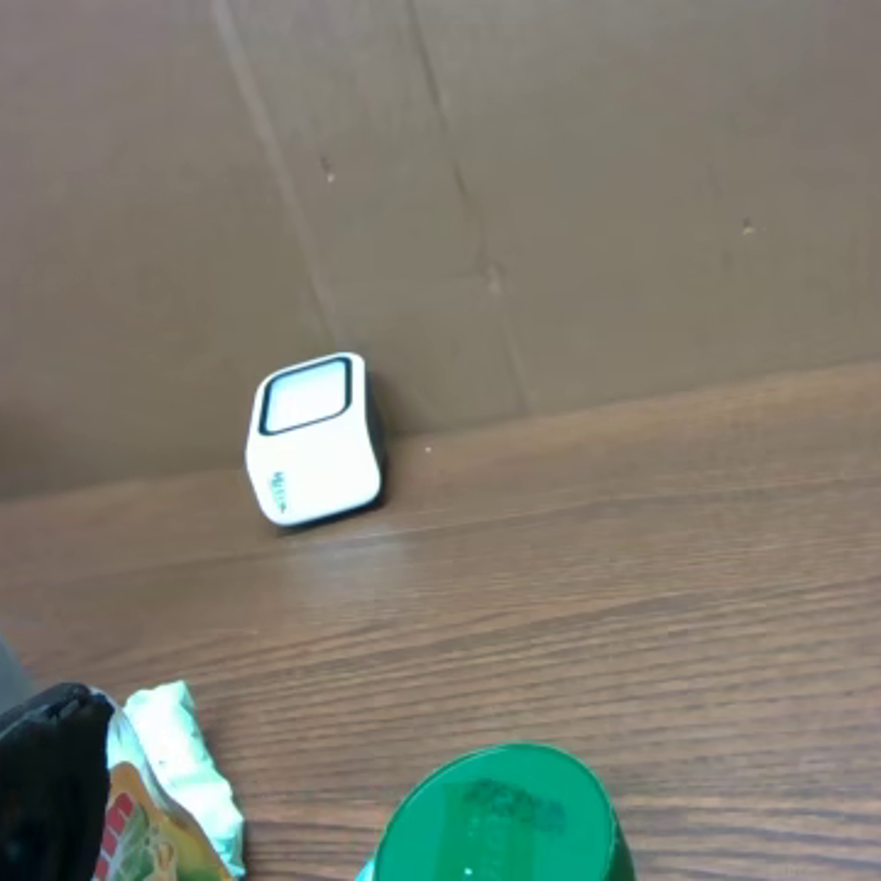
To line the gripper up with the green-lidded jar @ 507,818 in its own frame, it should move 0.005 metres to the left and 0.108 metres down.
